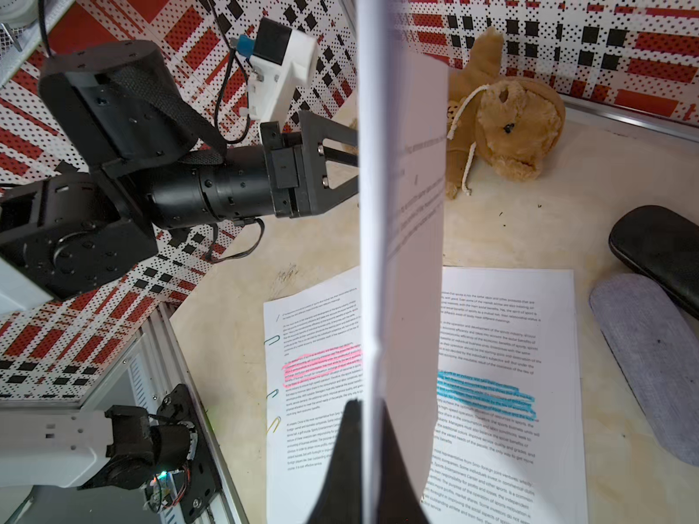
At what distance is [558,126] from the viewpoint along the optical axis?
0.35 m

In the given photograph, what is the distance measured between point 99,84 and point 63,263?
114 millimetres

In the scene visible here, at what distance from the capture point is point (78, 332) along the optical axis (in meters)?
0.63

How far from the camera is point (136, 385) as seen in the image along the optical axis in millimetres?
626

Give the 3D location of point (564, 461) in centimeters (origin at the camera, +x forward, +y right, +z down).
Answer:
(28.9, 21.8, 18.8)

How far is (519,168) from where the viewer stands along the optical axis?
0.37 meters

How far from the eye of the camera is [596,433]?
0.937ft

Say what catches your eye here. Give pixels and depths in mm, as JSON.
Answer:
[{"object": "grey case", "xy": [674, 372], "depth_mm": 250}]

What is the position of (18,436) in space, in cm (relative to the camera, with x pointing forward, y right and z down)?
(32.0, -34.0, 16.7)

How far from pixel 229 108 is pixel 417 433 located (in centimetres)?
62.9

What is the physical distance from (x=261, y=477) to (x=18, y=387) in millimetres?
559

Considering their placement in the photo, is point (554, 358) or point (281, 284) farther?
point (281, 284)

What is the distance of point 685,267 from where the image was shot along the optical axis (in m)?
0.27

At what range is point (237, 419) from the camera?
0.48 metres

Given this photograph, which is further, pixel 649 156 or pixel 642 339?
pixel 649 156

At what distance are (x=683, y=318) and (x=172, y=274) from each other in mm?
826

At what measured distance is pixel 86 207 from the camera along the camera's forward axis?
0.21 m

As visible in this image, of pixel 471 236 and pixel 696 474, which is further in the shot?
pixel 471 236
